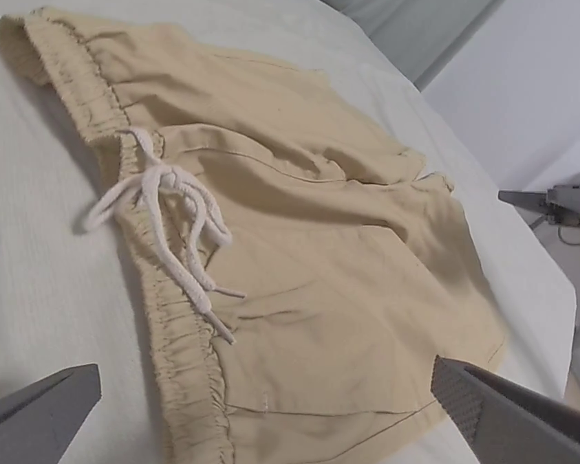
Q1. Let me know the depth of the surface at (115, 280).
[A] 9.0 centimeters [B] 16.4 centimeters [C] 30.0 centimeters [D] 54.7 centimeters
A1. B

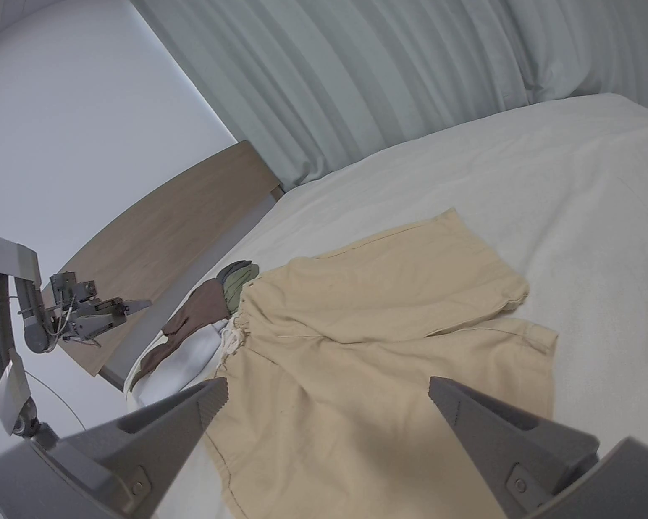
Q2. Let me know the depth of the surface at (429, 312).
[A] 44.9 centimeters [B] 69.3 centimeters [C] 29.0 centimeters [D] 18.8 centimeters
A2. D

